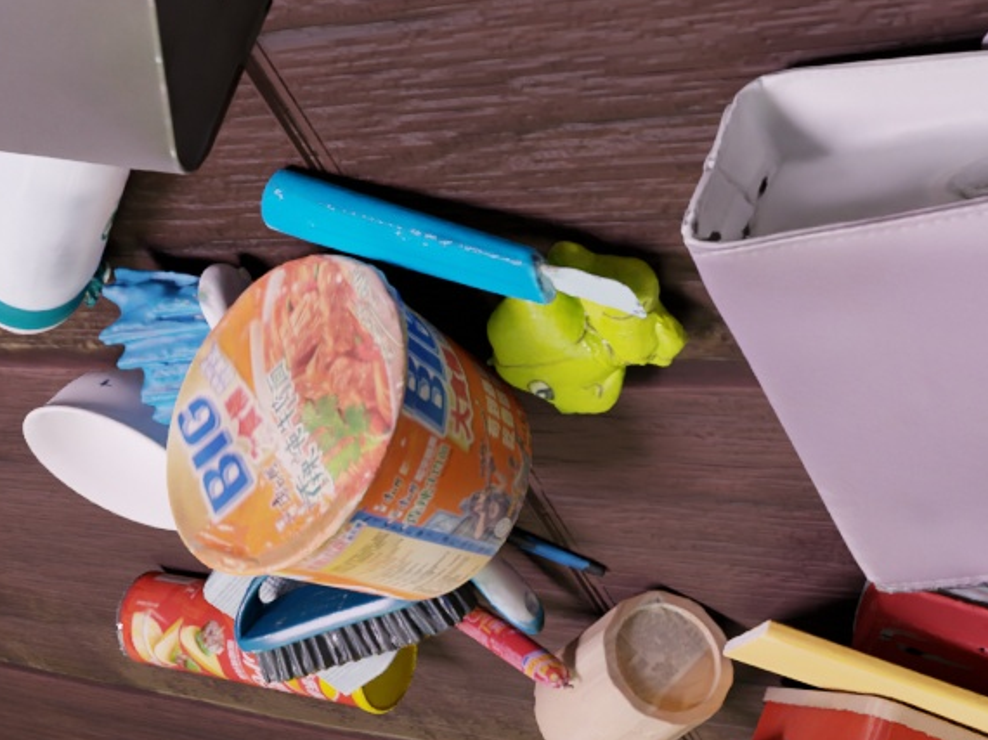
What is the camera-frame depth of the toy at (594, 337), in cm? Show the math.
Edge pixels: (642, 259), (522, 391)
Real size across the view ≈ 7.8 cm
Size in the image = √((642 - 522)² + (391 - 259)²) = 178 px
Focal length ≈ 1590 px
Depth = focal length × real size / size in the image = 1590 × 7.8 / 178 = 69.7 cm
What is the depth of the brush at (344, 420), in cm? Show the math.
Edge pixels: (119, 272), (536, 628)
Real size across the view ≈ 29.7 cm
Size in the image = √((536 - 119)² + (628 - 272)²) = 548 px
Depth = focal length × real size / size in the image = 1590 × 29.7 / 548 = 86.2 cm
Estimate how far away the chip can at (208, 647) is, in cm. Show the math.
Edge pixels: (119, 606), (415, 670)
Real size across the view ≈ 21.1 cm
Size in the image = √((415 - 119)² + (670 - 606)²) = 303 px
Depth = focal length × real size / size in the image = 1590 × 21.1 / 303 = 110.7 cm
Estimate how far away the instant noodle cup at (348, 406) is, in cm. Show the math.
Edge pixels: (168, 429), (529, 429)
Real size across the view ≈ 16.7 cm
Size in the image = 529 - 168 = 361 px
Depth = focal length × real size / size in the image = 1590 × 16.7 / 361 = 73.6 cm
